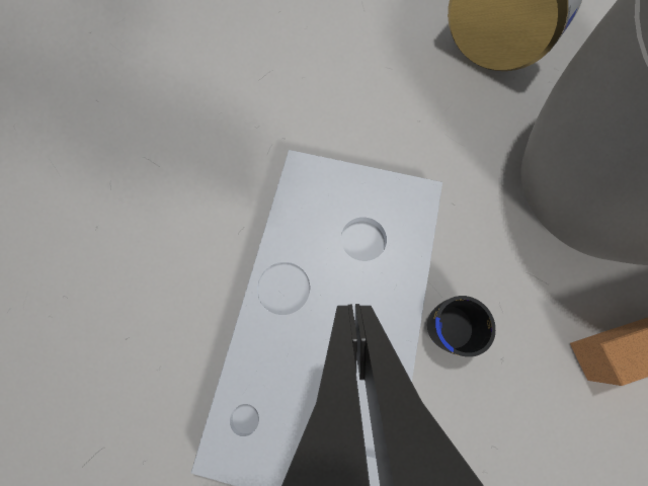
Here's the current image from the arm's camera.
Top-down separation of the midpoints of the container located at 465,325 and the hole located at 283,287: 11.4 centimetres
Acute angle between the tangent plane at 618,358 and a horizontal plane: 0°
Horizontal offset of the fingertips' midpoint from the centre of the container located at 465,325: 7.3 centimetres
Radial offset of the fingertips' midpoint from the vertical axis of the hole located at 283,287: 4.6 centimetres
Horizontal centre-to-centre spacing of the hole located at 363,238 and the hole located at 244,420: 13.3 centimetres
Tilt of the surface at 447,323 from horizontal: 0°
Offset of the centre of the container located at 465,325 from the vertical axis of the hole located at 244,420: 14.2 centimetres
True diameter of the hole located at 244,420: 1.7 centimetres
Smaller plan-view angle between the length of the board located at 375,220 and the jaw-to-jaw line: 76°
